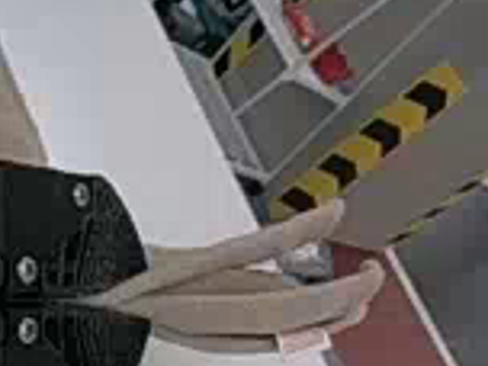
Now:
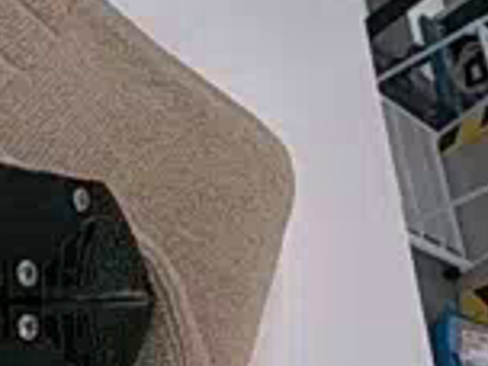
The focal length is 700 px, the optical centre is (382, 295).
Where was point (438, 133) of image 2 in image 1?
[211, 60]
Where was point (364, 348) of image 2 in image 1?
[123, 55]
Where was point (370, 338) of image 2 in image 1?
[127, 52]
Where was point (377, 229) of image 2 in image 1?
out of view
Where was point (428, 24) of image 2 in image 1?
out of view
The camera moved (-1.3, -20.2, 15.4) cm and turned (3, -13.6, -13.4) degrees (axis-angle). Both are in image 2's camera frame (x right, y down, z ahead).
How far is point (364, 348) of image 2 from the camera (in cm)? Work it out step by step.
Match in image 1: (123, 55)
Lens distortion: small
With the camera's turn undone = (123, 55) rotated by (-3, 13.6, 13.4) degrees = (354, 74)
Parallax in y = 74 - 348 = -274 px
Pixels from centre = 74 - 295 = -221 px
Depth = (focal length · move down - pixels from centre · move ahead) / parallax = (700 · (-20.2) - (-221) · 15.4) / (-274) = (-14140 - (-3403.4)) / (-274) = -10736.6 / (-274) = 39.2 cm
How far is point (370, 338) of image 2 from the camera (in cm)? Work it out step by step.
Match in image 1: (127, 52)
Lens distortion: small
With the camera's turn undone = (127, 52) rotated by (-3, 13.6, 13.4) degrees = (359, 72)
Parallax in y = 72 - 338 = -266 px
Pixels from centre = 72 - 295 = -223 px
Depth = (focal length · move down - pixels from centre · move ahead) / parallax = (700 · (-20.2) - (-223) · 15.4) / (-266) = (-14140 - (-3434.2)) / (-266) = -10705.8 / (-266) = 40.2 cm
